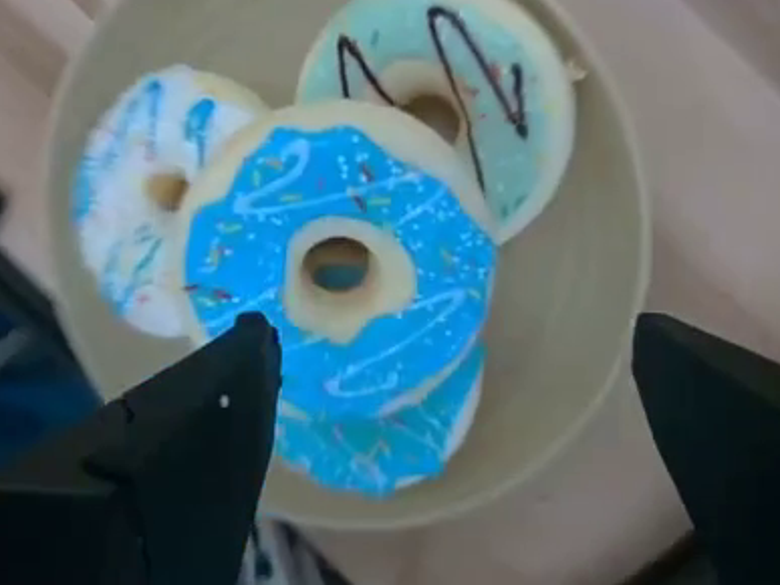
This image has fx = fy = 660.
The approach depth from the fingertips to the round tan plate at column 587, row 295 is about 9 centimeters.
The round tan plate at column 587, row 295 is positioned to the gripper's right.
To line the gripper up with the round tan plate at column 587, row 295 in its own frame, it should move 5 centimeters right and 4 centimeters down.
